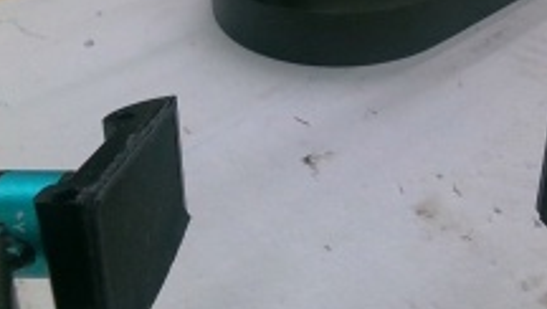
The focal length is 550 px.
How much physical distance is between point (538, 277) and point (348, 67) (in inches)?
5.34

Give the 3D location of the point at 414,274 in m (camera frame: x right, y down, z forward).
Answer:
(0.047, 0.040, 0.181)

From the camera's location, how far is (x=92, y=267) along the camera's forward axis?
71 mm

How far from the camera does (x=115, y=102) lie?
265 millimetres

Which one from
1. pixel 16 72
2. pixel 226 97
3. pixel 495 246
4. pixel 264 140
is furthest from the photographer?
pixel 16 72

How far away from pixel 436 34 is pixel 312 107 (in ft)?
0.26

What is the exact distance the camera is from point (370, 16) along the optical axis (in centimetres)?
25.0

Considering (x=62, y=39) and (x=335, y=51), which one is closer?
(x=335, y=51)

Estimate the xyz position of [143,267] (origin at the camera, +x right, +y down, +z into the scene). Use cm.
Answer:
(-1.9, 1.7, 8.5)

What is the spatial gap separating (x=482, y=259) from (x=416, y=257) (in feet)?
0.07

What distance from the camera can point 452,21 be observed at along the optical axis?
0.897ft

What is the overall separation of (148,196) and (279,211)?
0.402 feet

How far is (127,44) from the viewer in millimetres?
303

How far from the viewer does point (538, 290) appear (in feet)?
0.56

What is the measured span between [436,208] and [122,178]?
14.7 centimetres

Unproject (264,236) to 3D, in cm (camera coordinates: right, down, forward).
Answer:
(-0.3, 2.9, 19.8)

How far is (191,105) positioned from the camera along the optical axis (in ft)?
0.85

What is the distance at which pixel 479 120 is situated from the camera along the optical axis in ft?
0.76

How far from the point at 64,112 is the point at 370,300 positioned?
0.555ft

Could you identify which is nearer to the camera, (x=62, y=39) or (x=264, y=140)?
(x=264, y=140)

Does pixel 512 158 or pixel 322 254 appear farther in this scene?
pixel 512 158

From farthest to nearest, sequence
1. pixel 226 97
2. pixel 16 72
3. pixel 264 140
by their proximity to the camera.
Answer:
pixel 16 72 > pixel 226 97 > pixel 264 140

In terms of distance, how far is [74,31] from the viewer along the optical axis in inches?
12.57
